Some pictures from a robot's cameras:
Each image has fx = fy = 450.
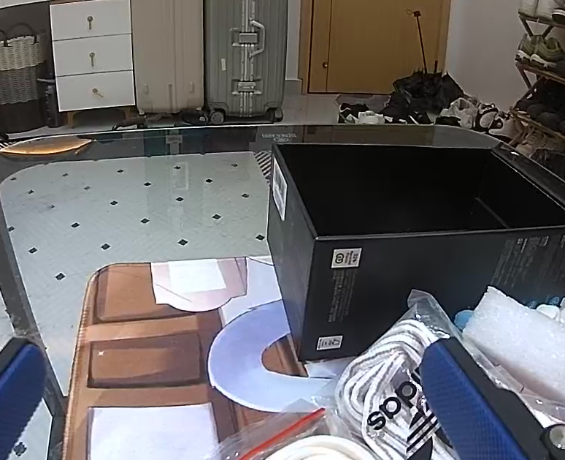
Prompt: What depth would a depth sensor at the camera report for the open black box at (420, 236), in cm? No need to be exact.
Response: 20 cm

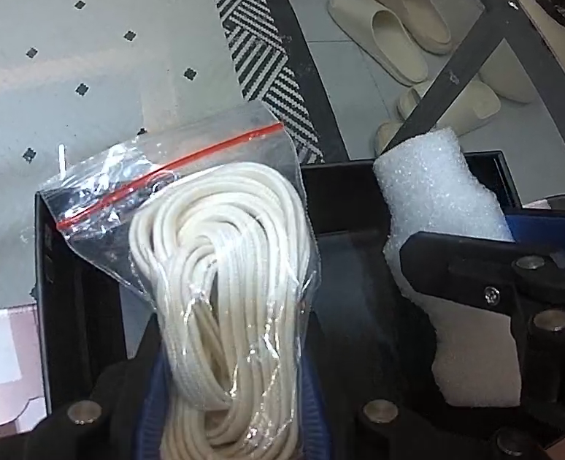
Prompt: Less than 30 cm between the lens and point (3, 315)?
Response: yep

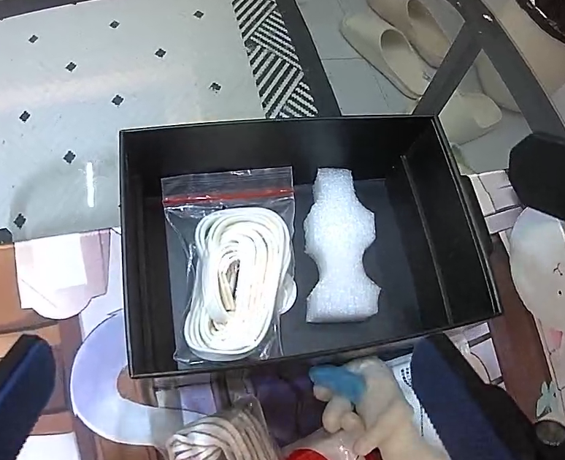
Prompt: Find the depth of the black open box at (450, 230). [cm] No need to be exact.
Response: 24 cm

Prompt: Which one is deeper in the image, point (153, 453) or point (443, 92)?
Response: point (443, 92)

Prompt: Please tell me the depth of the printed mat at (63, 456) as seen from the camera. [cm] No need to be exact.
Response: 20 cm

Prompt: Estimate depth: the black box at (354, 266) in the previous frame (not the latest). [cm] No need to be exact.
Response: 21 cm

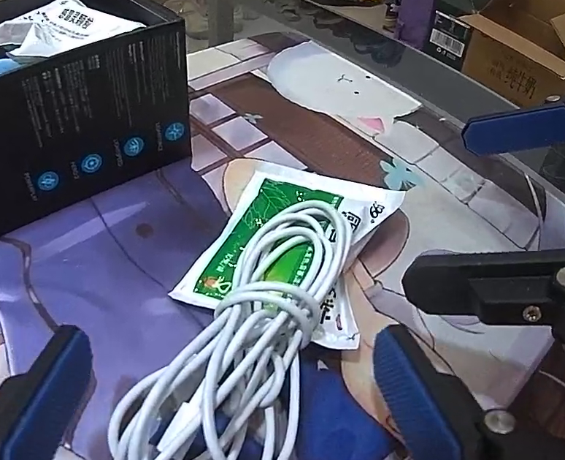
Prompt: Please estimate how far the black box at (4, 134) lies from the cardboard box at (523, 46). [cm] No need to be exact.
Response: 122 cm

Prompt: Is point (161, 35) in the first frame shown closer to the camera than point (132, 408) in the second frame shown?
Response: nope

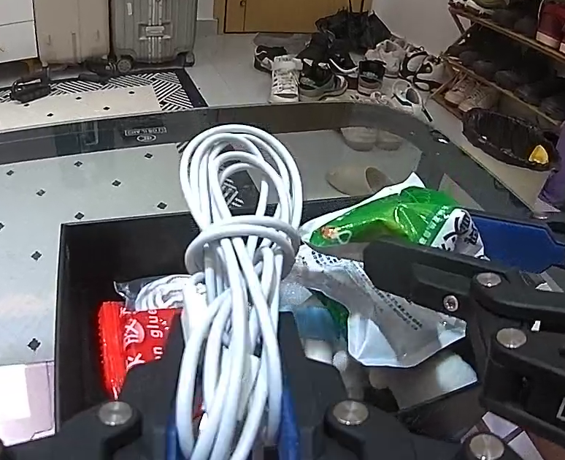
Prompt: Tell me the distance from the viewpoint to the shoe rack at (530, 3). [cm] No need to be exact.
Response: 130 cm

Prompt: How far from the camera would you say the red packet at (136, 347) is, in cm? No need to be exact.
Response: 14 cm

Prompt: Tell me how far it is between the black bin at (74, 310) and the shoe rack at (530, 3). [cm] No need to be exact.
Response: 174 cm

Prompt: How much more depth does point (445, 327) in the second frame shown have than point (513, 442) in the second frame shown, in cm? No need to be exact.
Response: 7 cm

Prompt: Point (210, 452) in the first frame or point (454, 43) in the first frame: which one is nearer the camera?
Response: point (210, 452) in the first frame

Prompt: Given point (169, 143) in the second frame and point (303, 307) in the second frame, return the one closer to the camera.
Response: point (303, 307) in the second frame

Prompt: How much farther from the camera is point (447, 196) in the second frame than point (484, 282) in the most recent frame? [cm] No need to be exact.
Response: 3 cm

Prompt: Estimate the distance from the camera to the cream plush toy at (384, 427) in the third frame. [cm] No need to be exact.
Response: 20 cm

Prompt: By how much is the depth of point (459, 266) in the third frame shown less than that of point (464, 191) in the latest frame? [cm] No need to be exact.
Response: 23 cm

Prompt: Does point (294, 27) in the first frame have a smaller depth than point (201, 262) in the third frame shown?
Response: nope

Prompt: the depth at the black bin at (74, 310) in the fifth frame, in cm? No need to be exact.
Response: 16 cm

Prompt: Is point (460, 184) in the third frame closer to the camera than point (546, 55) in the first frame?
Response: yep

